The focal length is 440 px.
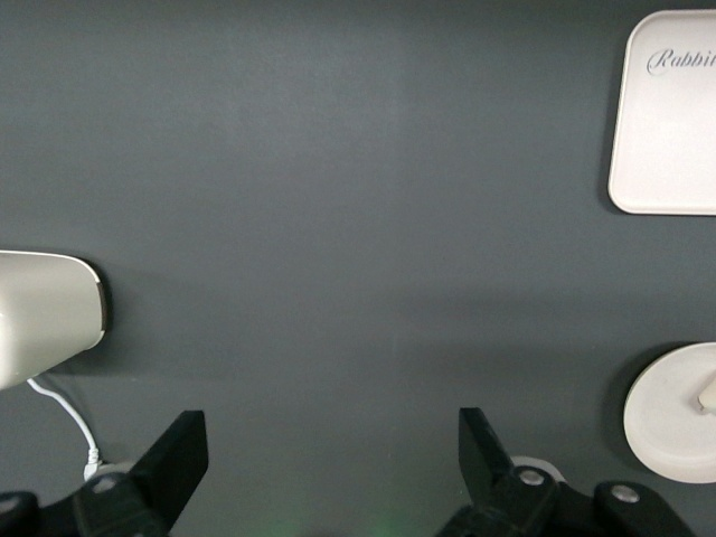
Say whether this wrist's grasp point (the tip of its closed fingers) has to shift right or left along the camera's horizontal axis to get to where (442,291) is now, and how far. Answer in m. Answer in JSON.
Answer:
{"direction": "right", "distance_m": 0.117}

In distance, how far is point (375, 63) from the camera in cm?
51.8

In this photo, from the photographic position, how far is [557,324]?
568 millimetres

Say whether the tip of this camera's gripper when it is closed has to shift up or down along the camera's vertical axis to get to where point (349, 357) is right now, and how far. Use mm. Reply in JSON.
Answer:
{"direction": "down", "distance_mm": 54}

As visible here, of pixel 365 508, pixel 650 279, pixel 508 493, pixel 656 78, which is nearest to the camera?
pixel 508 493

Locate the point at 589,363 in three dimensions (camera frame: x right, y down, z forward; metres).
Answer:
(0.304, 0.120, 0.576)

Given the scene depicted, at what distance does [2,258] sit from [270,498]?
495mm

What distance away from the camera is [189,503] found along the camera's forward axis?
2.217 feet

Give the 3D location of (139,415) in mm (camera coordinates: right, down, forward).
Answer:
(-335, 214, 648)

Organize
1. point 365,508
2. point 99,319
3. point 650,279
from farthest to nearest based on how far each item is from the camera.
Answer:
point 365,508 → point 99,319 → point 650,279

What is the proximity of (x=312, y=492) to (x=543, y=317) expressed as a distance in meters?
0.424

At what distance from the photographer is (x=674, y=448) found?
1.917 feet

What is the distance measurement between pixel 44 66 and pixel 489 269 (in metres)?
0.626

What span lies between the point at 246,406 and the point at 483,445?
1.856 ft

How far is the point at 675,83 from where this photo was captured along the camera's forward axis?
0.494 m

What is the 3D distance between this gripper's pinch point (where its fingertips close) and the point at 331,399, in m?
0.469

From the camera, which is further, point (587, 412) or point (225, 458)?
point (225, 458)

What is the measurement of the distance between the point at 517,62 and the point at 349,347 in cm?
41.3

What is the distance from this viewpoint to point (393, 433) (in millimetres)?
620

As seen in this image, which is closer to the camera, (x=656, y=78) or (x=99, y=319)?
(x=656, y=78)

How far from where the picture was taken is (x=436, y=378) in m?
0.597

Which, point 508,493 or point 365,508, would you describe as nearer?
point 508,493

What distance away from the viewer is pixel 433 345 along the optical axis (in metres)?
0.587

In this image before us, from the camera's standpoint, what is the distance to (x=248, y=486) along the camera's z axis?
0.659 metres

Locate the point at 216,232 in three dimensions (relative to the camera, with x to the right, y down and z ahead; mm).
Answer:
(-194, -55, 578)

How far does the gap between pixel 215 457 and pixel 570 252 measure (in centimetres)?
58.3

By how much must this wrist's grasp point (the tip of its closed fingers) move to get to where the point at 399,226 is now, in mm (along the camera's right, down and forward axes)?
(60, -122, 393)
